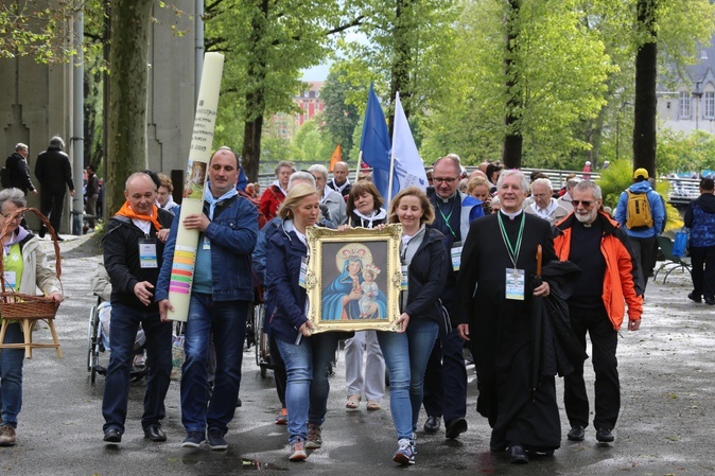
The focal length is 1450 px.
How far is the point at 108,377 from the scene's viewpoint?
9.74 metres

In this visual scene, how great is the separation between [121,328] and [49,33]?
16374 mm

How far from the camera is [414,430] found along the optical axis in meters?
9.53

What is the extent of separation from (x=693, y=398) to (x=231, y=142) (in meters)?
46.5

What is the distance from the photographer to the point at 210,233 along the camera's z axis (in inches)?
369

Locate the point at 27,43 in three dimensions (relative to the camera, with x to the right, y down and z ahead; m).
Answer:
(-5.84, -3.43, 25.59)

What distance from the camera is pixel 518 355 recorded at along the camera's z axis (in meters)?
9.67

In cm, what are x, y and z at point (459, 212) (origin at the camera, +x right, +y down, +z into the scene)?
(79, -20, 1124)

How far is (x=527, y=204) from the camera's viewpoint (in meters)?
15.3

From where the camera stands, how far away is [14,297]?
9.52 metres

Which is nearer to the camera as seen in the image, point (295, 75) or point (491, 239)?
point (491, 239)

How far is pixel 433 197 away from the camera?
11343mm

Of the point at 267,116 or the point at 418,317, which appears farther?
the point at 267,116

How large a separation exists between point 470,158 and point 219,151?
67833 mm

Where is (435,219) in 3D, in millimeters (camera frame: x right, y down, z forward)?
(603, -139, 11218)

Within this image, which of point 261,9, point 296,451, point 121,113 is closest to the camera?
point 296,451

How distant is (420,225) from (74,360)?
17.1 ft

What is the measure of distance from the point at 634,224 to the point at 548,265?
11420 mm

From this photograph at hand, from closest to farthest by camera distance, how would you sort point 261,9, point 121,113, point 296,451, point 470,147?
point 296,451
point 121,113
point 261,9
point 470,147

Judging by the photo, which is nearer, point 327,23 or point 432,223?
point 432,223

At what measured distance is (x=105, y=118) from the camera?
27773mm

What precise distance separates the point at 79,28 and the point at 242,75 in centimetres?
1331

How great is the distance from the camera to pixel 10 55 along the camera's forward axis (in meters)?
23.5
